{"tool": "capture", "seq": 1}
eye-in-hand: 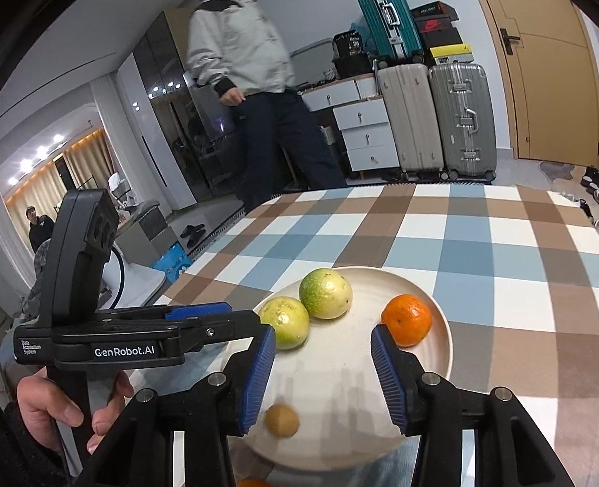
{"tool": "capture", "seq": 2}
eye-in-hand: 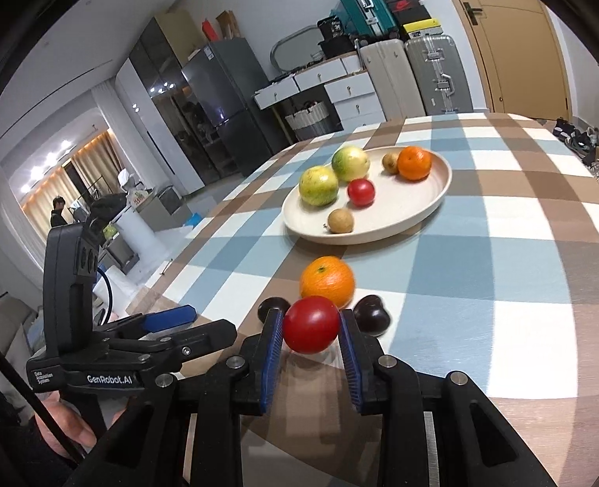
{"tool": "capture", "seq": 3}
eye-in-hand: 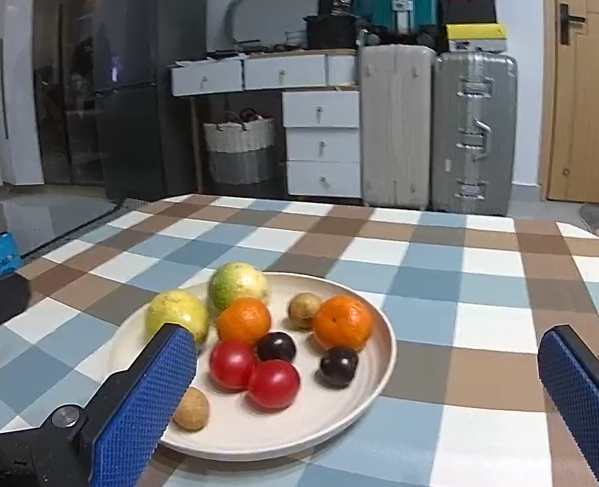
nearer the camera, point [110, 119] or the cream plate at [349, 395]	the cream plate at [349, 395]
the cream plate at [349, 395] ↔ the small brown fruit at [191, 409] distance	3.8 in
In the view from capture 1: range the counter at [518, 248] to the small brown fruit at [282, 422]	12.2 in
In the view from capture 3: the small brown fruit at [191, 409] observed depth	8.5 in
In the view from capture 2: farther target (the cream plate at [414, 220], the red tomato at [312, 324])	the cream plate
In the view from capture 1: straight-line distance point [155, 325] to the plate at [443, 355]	7.3 in
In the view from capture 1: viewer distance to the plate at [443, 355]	5.8 in
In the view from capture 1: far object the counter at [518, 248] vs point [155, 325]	the counter at [518, 248]
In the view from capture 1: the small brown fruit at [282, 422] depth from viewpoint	5.8 in
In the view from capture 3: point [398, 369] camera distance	10.7 in
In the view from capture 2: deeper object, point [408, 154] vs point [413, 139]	point [413, 139]
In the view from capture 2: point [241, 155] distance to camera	90.0 in
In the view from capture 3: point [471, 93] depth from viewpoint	56.7 in
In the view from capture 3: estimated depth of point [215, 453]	7.1 in
